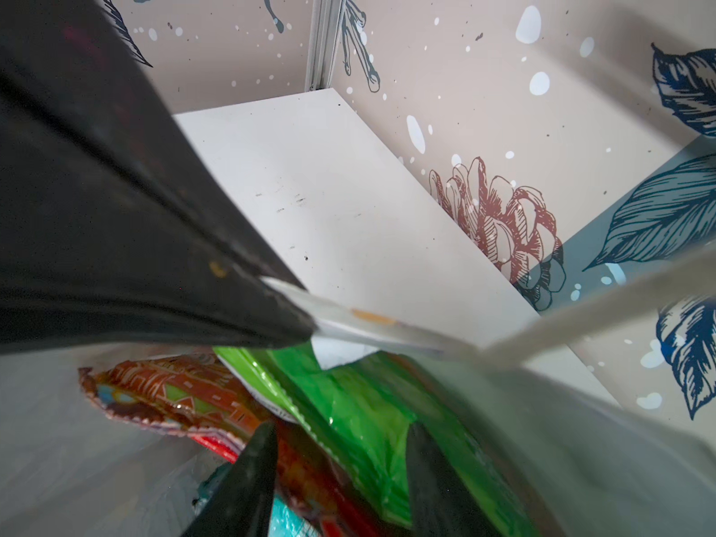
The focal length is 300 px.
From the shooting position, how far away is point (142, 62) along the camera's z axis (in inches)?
18.12

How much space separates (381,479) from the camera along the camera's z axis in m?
0.102

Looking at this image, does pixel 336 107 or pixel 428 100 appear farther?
pixel 336 107

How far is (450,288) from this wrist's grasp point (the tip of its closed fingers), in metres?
0.372

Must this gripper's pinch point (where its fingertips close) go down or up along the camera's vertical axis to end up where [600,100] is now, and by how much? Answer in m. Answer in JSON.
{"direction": "up", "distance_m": 0.219}

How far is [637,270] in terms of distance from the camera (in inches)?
14.56

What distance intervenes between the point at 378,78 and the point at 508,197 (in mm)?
309

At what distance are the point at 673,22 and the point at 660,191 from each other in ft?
0.471

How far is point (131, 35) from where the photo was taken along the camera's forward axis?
1.404 ft

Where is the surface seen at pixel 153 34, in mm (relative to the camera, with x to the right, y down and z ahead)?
(-316, -336, 442)

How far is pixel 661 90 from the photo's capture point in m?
0.304

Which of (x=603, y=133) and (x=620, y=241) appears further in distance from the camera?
(x=620, y=241)

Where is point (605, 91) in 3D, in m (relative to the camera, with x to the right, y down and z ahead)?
(0.262, -0.176, 0.334)

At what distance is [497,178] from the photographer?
45.4cm

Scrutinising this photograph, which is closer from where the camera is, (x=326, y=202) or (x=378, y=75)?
(x=326, y=202)

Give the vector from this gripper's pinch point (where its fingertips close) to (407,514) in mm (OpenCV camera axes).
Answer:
(20, 24, 3)

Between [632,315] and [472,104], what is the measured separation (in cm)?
32.8

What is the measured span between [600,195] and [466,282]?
18.1 centimetres

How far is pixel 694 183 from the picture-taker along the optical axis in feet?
1.020

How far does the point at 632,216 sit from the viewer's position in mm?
356

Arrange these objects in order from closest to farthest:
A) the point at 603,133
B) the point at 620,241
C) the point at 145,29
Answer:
the point at 603,133 → the point at 620,241 → the point at 145,29

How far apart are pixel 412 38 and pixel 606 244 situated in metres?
0.388

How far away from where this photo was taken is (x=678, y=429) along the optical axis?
39.2 centimetres

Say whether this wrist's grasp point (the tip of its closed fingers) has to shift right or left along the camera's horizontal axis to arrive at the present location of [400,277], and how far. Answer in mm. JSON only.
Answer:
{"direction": "right", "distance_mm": 63}

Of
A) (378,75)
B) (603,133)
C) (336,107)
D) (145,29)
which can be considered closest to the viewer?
(603,133)

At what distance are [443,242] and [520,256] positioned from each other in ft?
0.369

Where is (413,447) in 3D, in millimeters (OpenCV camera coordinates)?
(16, 49, 90)
